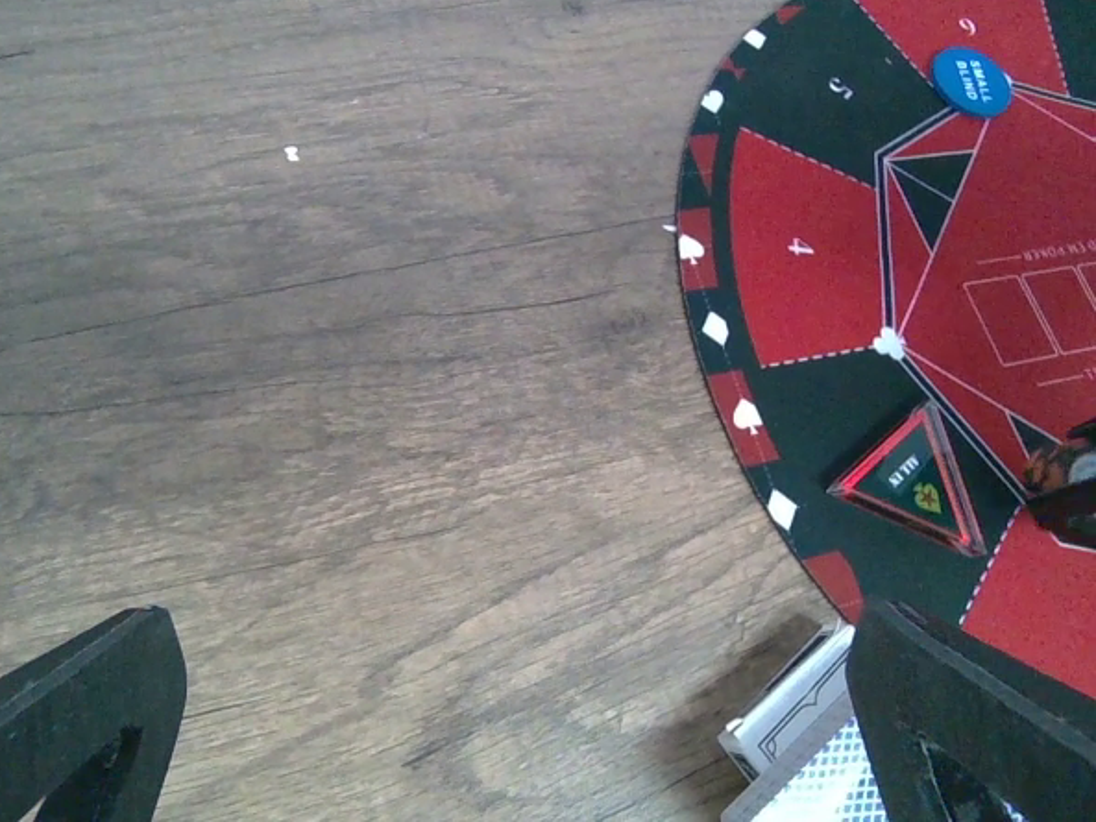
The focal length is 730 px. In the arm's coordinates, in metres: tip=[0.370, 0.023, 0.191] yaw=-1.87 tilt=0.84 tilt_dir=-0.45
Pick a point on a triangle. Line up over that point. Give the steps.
Triangle: at (908, 481)
Spot straight below the gripper: (438, 671)
Offset right in the picture ≈ 0.200 m
Offset up in the picture ≈ 0.074 m
Picture right, in the arm's axes = (cos(yaw), sin(yaw)) = (cos(-1.87), sin(-1.87)) = (-0.295, -0.956)
Picture up, in the arm's axes = (-sin(yaw), cos(yaw)) = (0.956, -0.295)
Move = offset right × picture right + offset up × picture up = 0.200 × (-0.295, -0.956) + 0.074 × (0.956, -0.295) = (0.012, -0.213) m
Target = tip + move = (0.370, 0.023) + (0.012, -0.213) = (0.382, -0.190) m
Length of the move = √(0.012² + (-0.213)²) = 0.213 m
Lined up to begin with (within 0.02 m)? 0.213 ≥ 0.02, so no
